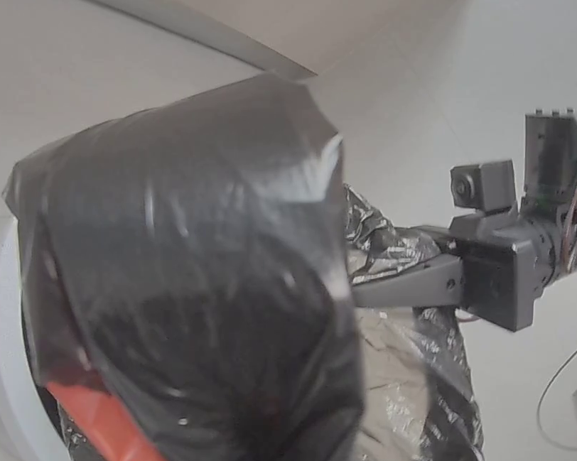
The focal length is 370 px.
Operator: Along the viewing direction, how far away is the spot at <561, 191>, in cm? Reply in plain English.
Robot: The spot at <561, 191> lies at roughly 21.7 centimetres from the camera.
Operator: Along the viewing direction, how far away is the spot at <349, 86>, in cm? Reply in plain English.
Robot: The spot at <349, 86> lies at roughly 119.4 centimetres from the camera.
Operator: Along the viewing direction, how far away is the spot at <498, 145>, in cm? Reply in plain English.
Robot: The spot at <498, 145> lies at roughly 99.8 centimetres from the camera.
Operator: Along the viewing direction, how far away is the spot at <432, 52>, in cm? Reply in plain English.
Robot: The spot at <432, 52> lies at roughly 104.3 centimetres from the camera.
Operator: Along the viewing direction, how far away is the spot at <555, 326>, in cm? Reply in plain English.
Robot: The spot at <555, 326> lies at roughly 92.0 centimetres from the camera.
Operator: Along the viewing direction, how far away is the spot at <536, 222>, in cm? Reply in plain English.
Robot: The spot at <536, 222> lies at roughly 22.7 centimetres from the camera.
